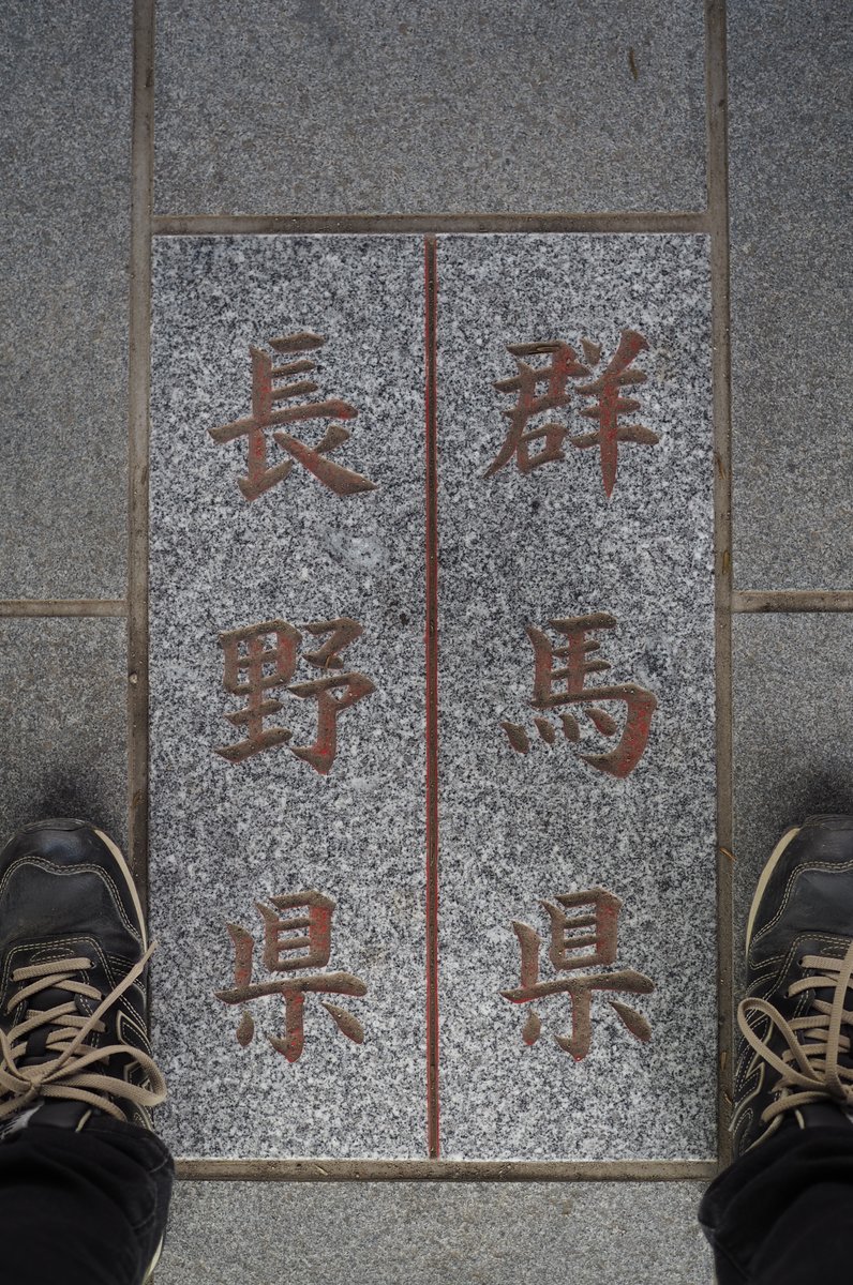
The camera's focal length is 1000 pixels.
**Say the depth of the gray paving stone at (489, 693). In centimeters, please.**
About 65.4 cm.

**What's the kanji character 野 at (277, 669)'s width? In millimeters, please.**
Maybe 95 mm.

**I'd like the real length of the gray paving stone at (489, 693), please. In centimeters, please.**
60.0 cm end to end.

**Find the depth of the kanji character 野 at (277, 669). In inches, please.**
The depth is 25.9 in.

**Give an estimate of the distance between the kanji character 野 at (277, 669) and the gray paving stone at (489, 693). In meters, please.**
roughly 0.140 m

